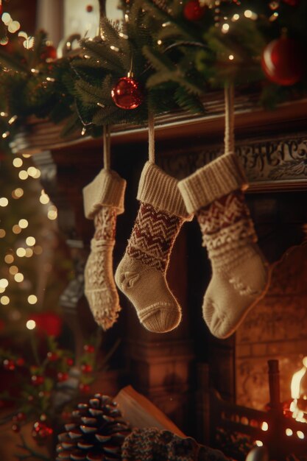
distance from the red ornament ball at column 283, row 61 to the knitted stocking at column 227, row 243 is roughly 0.41 m
As the crow flies, the stocking cuff at column 213, row 182 to the stocking hanging loop at column 229, row 118 is 0.14 m.
From the viewpoint of this photo, the knitted stocking at column 227, row 243 is 2.02 m away.
The spot at column 300, row 298 and the spot at column 196, row 308 sit about 0.31 m from each other.
The distance from the spot at column 293, row 219 to the spot at column 286, row 391 is 0.61 m.
